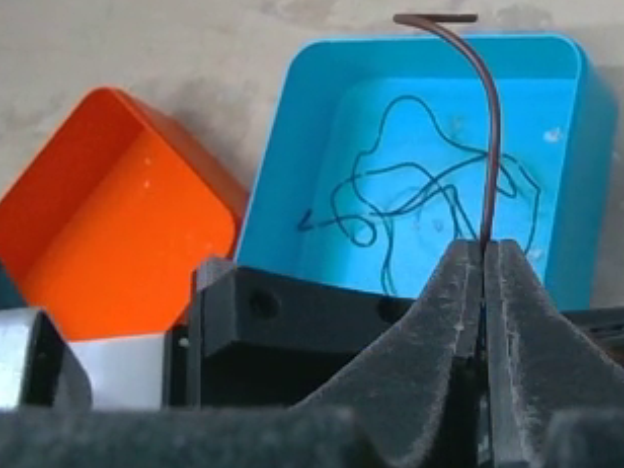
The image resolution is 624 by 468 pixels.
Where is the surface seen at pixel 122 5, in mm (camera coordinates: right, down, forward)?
(-144, -180, 719)

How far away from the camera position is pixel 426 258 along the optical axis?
0.497m

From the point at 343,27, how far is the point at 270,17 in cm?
6.6

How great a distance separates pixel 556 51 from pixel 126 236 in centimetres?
33.0

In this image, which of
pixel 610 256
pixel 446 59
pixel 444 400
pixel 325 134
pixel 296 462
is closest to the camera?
pixel 296 462

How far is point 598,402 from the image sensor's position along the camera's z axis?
7.8 cm

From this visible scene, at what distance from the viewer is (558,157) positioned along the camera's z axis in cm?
46.7

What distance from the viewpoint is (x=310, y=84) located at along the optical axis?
532 mm

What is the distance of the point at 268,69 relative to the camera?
61.1cm

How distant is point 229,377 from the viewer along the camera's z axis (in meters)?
0.217

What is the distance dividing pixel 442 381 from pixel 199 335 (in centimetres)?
13.8

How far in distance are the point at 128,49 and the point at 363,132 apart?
9.47 inches

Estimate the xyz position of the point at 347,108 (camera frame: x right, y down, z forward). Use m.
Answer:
(0.024, -0.079, 0.556)

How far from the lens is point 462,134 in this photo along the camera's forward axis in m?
0.506

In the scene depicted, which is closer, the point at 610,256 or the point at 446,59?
the point at 610,256

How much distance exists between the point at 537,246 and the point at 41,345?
324mm

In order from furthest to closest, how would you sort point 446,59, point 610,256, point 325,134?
point 325,134
point 446,59
point 610,256

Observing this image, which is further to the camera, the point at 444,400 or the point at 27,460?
the point at 444,400

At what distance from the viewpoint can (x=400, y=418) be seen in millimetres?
77

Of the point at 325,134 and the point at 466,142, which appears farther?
the point at 325,134

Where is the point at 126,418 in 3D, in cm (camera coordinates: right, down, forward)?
(-0.7, 0.7, 3.7)

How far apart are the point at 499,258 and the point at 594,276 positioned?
33.1 centimetres

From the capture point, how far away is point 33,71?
755 mm
